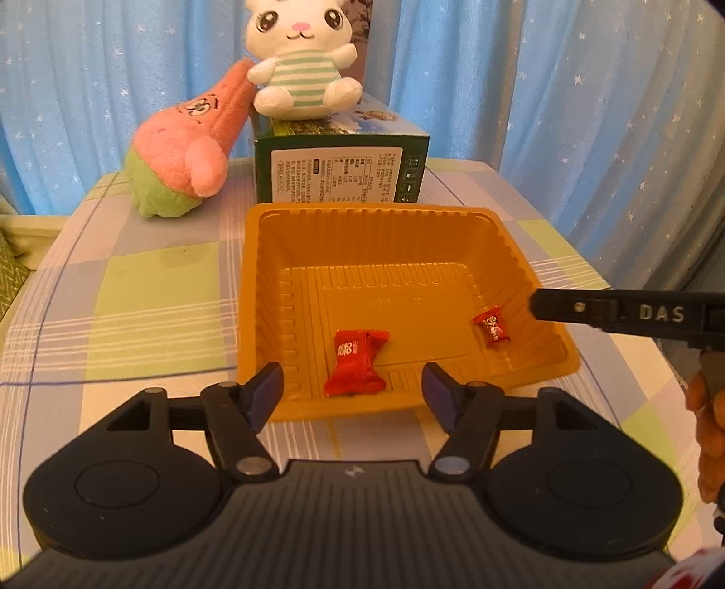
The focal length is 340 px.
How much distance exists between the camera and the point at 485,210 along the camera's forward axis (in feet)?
1.189

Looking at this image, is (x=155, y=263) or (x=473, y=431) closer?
(x=473, y=431)

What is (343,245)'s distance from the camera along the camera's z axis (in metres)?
0.350

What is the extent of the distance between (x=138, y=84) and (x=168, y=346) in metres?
0.638

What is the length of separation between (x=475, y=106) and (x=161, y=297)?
0.675 m

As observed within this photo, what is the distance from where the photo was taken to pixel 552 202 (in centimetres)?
75.3

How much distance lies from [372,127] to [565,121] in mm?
580

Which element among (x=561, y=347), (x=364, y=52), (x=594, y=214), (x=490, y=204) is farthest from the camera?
(x=594, y=214)

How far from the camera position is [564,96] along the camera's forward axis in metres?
0.583

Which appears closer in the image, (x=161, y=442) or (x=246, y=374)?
(x=161, y=442)

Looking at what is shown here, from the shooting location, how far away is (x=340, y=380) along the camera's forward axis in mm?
256

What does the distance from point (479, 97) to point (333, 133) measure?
17.74 inches

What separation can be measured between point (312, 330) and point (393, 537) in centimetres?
26.7

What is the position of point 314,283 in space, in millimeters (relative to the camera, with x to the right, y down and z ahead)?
(-41, -3, 344)

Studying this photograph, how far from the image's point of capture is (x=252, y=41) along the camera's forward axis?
0.966ft

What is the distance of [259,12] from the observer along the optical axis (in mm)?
278

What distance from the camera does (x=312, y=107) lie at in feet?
1.080

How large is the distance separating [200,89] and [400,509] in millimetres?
803

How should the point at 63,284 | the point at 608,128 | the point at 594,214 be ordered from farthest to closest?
the point at 594,214 → the point at 608,128 → the point at 63,284

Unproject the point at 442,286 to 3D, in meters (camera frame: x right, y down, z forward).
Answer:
(0.097, 0.000, 0.365)

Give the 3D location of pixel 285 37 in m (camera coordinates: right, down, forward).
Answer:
(-0.073, -0.265, 0.284)

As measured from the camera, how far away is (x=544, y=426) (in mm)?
69

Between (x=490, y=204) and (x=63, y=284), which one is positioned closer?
(x=63, y=284)
